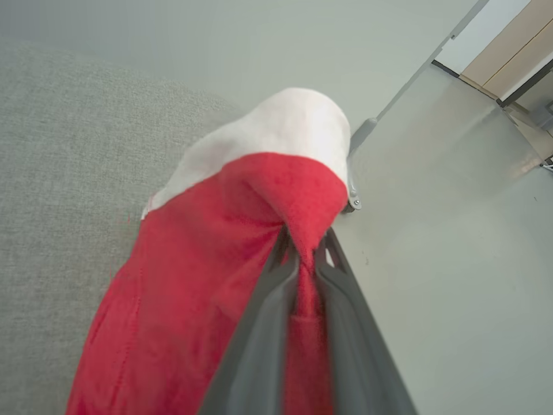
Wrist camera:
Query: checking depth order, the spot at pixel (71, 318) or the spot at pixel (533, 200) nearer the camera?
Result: the spot at pixel (71, 318)
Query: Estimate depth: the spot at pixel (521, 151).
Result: 246.0 cm
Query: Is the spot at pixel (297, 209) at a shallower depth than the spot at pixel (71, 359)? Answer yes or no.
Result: yes
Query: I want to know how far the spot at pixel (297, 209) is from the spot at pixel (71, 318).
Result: 14.9 cm
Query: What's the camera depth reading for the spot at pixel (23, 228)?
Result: 17.0 cm
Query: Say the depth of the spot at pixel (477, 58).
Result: 271.2 cm
